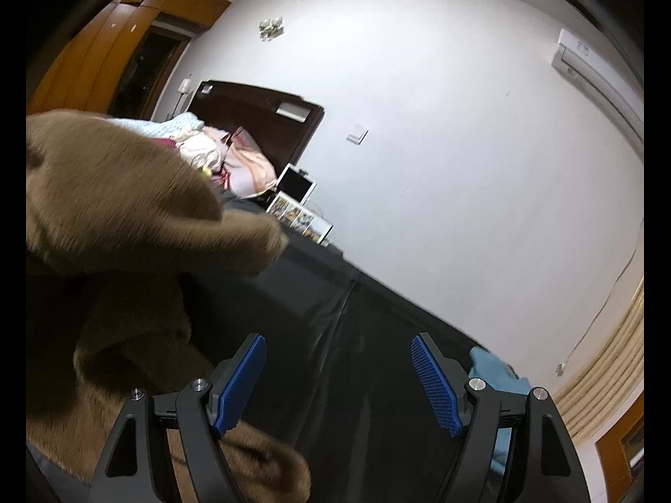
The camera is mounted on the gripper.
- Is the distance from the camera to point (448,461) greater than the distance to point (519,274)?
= no
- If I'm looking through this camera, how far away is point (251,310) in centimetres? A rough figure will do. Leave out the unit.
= 28
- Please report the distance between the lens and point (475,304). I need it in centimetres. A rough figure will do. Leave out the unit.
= 93
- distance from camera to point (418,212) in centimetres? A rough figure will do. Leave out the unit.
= 100
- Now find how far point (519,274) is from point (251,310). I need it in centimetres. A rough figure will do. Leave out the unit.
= 105
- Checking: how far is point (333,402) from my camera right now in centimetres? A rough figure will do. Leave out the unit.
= 23
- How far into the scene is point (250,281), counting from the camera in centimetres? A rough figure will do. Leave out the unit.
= 33
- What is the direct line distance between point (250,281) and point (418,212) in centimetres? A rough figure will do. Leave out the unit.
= 87
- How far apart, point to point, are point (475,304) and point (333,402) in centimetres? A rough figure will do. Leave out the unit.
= 94
